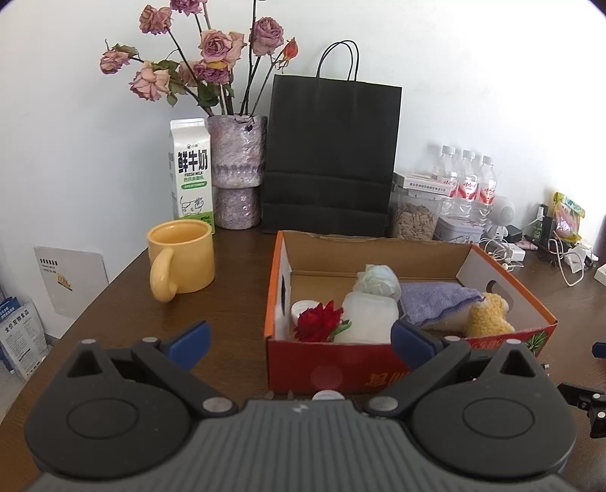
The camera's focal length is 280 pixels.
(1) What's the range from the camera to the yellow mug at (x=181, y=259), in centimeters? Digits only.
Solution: 33.7
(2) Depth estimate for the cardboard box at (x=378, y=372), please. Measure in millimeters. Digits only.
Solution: 217
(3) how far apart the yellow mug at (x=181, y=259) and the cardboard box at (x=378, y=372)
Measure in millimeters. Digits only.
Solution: 264
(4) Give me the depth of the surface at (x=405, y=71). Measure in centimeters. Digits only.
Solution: 52.6
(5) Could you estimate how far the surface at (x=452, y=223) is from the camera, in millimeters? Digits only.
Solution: 554
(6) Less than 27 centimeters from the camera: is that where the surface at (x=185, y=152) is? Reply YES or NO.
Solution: NO
